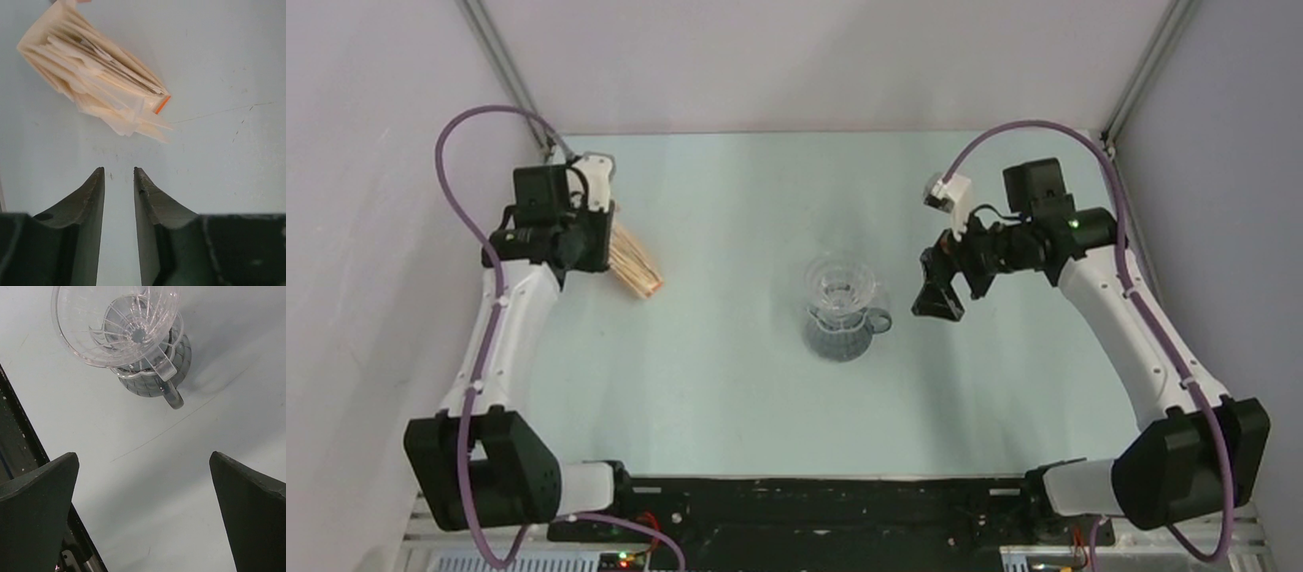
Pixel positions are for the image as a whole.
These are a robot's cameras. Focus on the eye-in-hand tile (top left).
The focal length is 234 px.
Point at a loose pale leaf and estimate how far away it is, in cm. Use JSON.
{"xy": [134, 123], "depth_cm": 21.6}
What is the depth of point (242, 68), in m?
0.29
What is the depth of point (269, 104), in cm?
29.3
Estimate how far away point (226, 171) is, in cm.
31.0
